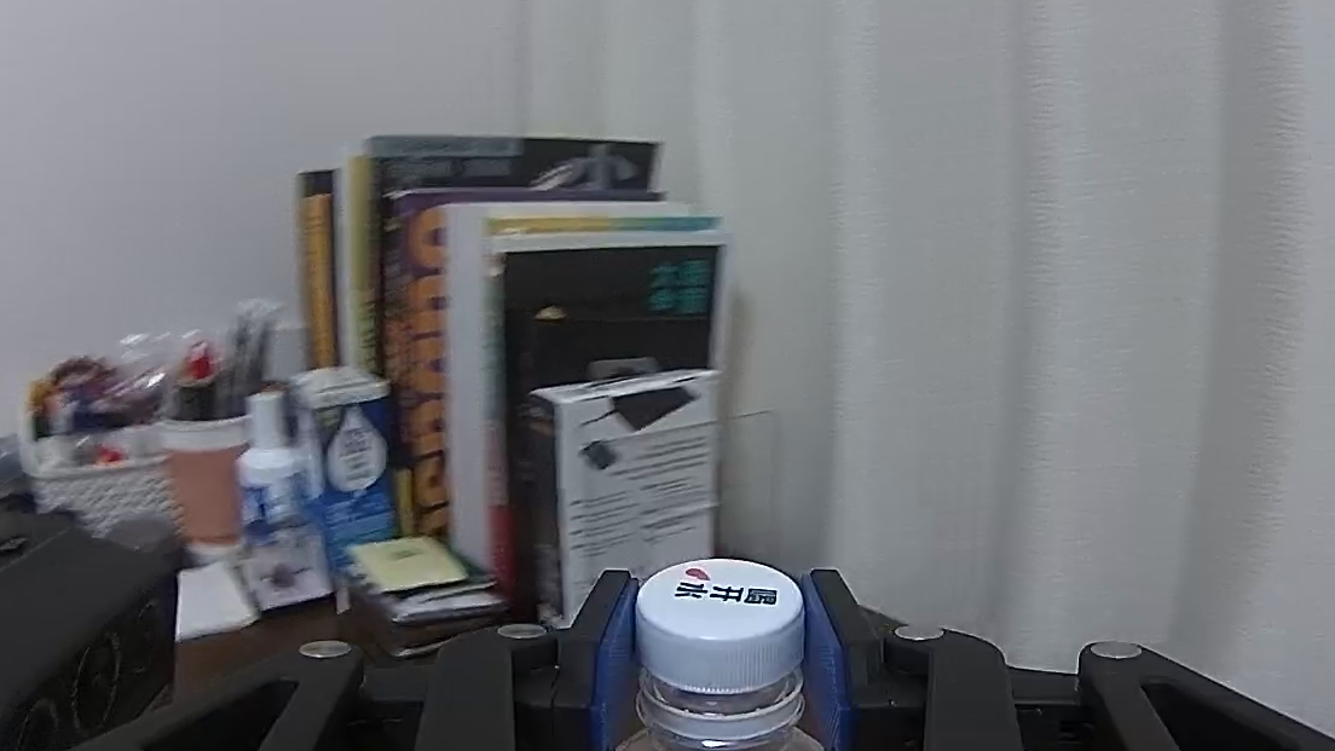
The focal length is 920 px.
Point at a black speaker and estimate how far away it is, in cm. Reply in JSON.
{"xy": [56, 646], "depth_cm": 13.2}
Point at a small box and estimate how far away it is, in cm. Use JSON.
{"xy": [619, 455], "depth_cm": 49.3}
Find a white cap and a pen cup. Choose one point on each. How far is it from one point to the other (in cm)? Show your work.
White cap: at (714, 624), depth ~ 11.6 cm
Pen cup: at (203, 449), depth ~ 55.9 cm
Gap across the image ~ 35.6 cm
Depth gap = 55.9 - 11.6 = 44.3 cm
Straight-line distance = sqrt(gap across the image**2 + depth gap**2) = sqrt(35.6**2 + 44.3**2) = 56.8 cm
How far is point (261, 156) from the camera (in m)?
0.746
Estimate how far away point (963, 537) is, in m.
0.556
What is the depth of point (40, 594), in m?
0.146
